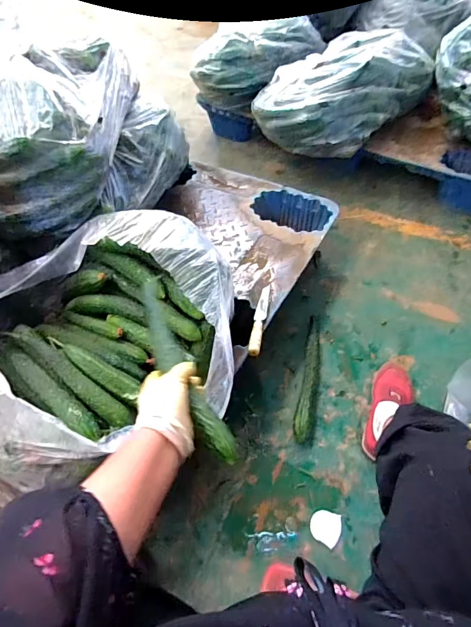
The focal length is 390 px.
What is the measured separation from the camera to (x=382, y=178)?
1456 millimetres

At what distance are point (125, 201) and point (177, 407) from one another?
25.32 inches

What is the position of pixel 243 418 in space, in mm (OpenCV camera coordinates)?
(19, 247, 912)

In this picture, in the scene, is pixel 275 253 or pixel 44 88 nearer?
pixel 44 88

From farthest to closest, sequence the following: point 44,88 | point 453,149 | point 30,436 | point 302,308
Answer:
point 453,149
point 302,308
point 44,88
point 30,436

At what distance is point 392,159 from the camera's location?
1.24 metres

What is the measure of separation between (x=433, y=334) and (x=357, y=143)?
0.63 metres

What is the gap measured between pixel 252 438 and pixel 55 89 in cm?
83.3

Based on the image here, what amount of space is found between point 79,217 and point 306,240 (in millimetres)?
563

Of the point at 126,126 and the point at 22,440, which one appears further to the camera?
the point at 126,126

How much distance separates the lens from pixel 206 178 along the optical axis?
48.26 inches

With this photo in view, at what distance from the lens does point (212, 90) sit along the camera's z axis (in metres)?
1.39

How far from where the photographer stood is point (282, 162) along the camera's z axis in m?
1.44

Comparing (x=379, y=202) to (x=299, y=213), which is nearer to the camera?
(x=299, y=213)

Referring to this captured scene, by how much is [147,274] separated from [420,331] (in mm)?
738

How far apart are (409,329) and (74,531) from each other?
37.95 inches

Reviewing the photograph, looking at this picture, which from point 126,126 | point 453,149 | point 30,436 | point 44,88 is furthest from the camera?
point 453,149

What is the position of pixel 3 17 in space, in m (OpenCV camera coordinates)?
(-0.589, -0.752, 0.982)

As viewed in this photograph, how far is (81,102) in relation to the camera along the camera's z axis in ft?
2.61

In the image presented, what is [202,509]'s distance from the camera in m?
0.83

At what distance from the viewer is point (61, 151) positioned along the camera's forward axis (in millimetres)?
748

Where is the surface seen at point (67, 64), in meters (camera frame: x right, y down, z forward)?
(-0.369, -0.547, 0.848)

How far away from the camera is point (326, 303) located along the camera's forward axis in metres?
1.11
